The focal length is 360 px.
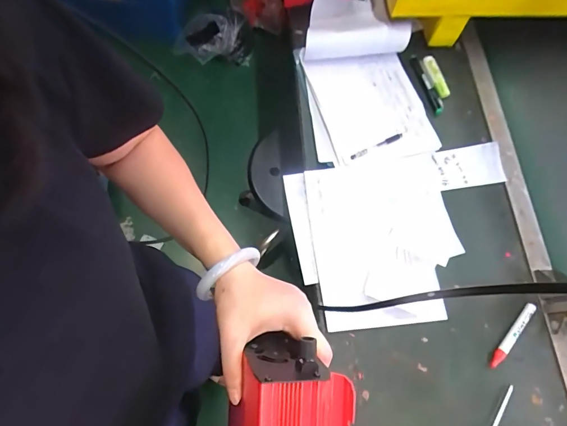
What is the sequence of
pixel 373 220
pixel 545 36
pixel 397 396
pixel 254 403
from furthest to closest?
pixel 545 36 > pixel 373 220 > pixel 397 396 > pixel 254 403

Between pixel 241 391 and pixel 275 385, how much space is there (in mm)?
69

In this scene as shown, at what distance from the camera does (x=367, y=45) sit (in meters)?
0.768

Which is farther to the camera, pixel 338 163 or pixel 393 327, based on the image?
pixel 338 163

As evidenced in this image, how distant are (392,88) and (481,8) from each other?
207mm

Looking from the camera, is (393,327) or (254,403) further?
(393,327)

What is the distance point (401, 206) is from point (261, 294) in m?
0.438

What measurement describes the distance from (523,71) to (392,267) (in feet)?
1.781

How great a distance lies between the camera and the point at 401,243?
65.8cm

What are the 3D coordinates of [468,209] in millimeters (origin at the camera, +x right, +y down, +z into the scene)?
(354, -7, 698)

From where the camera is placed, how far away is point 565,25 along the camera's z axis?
2.371 ft

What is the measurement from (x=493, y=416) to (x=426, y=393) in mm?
99

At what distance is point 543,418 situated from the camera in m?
0.568

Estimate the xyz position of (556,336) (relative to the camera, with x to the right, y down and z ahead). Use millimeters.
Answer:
(464, 209, 619)

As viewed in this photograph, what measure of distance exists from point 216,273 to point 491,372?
507mm

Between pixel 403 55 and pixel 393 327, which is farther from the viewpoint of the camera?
pixel 403 55

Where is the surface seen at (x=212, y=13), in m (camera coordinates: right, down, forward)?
(-0.266, -0.746, 1.366)

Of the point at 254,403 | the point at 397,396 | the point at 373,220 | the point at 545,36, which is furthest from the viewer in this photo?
the point at 545,36

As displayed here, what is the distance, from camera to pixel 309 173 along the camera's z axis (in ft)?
2.280

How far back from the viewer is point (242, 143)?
1.630m

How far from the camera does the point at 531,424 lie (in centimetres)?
56.3

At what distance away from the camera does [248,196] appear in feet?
4.466

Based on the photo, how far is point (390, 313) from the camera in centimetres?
61.8
